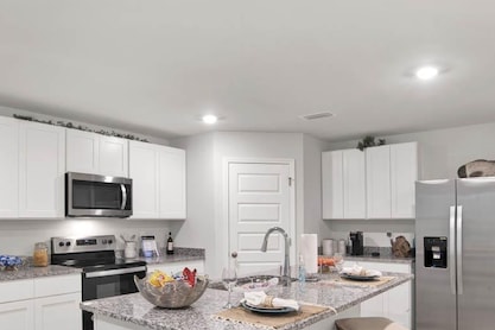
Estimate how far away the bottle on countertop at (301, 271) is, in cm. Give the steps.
Edge pixels: (301, 256), (301, 287)
Physical span ~ 19.8 cm
Span in the image = 287 - 256 = 31 px
Focal length ~ 410 px
Depth = focal length * physical span / span in the image = 410 * 19.8 / 31 = 261.9 cm
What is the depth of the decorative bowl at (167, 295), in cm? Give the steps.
Edge pixels: (135, 284), (208, 283)
Physical span ~ 34.4 cm
Span in the image = sqrt((208 - 135)**2 + (284 - 283)**2) = 73 px
Depth = focal length * physical span / span in the image = 410 * 34.4 / 73 = 193.2 cm
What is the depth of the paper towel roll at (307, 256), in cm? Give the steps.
Edge pixels: (309, 233), (308, 274)
Physical span ~ 28.1 cm
Span in the image = sqrt((309 - 308)**2 + (274 - 233)**2) = 41 px
Depth = focal length * physical span / span in the image = 410 * 28.1 / 41 = 281.0 cm
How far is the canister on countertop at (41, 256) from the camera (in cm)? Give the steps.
Edge pixels: (40, 242), (40, 267)
Physical span ~ 22.9 cm
Span in the image = 267 - 242 = 25 px
Depth = focal length * physical span / span in the image = 410 * 22.9 / 25 = 375.6 cm
